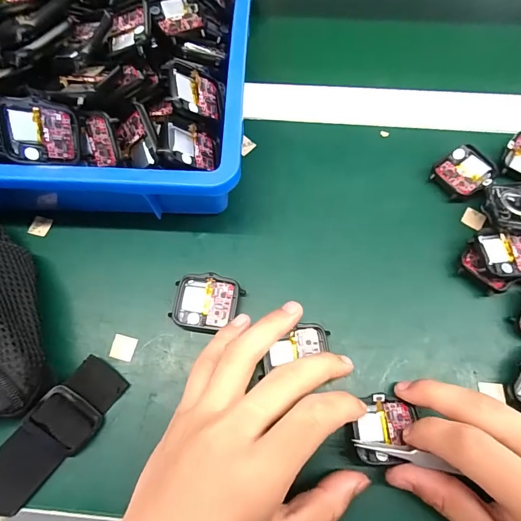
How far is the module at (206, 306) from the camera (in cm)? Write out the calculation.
Endpoints: (175, 296), (245, 296)
Real size ≈ 4.9 cm
Size in pixels = 245 − 175 = 70 px
Focal length ≈ 370 px
Depth = focal length × real size / size in pixels = 370 × 4.9 / 70 = 25.9 cm
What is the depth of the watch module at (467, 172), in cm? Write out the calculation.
Endpoints: (443, 190), (486, 157)
Real size ≈ 4.2 cm
Size in pixels = √((486 − 443)² + (190 − 157)²) = 54 px
Depth = focal length × real size / size in pixels = 370 × 4.2 / 54 = 28.8 cm
